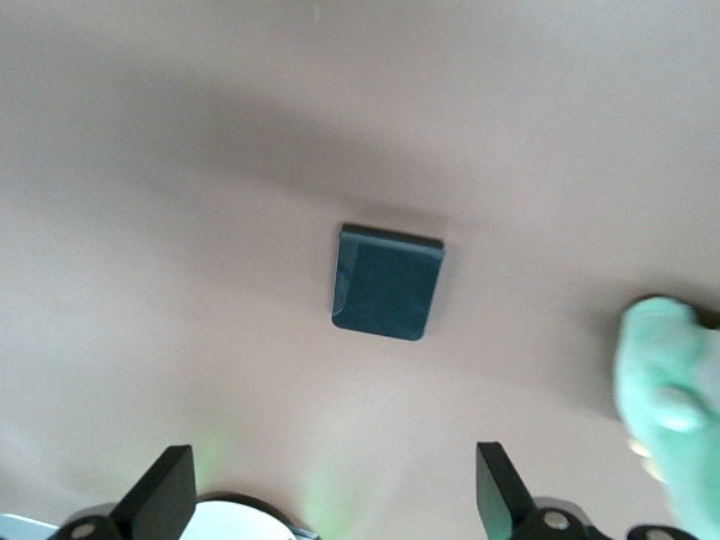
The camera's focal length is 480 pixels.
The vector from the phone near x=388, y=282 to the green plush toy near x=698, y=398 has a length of 7.5 inches.
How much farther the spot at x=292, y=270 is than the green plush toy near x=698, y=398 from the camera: 4.1 inches.
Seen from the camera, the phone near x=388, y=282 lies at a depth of 13.1 inches.
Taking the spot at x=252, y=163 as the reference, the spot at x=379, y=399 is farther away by 4.2 inches.
